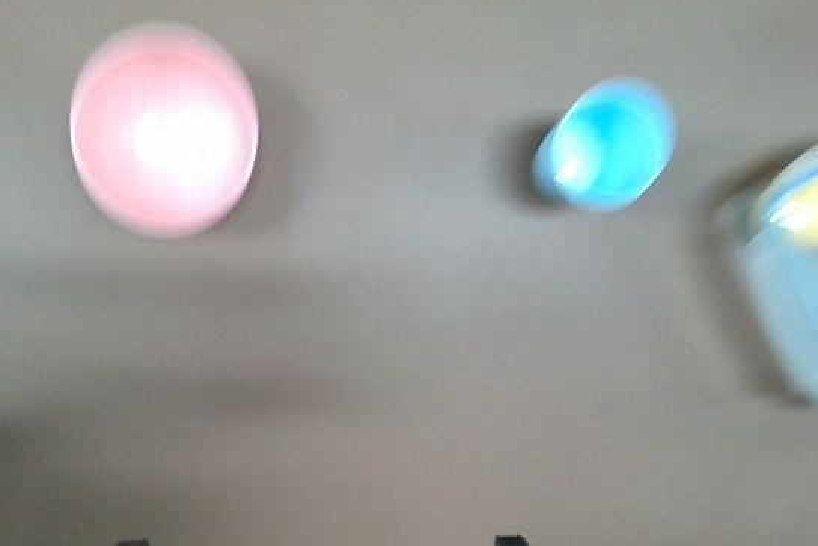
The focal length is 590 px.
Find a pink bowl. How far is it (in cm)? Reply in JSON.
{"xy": [164, 125], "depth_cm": 46.1}
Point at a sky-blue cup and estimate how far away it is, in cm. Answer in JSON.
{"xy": [609, 148], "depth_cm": 45.2}
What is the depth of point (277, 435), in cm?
51.1
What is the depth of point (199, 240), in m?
0.484
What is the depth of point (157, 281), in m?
0.490
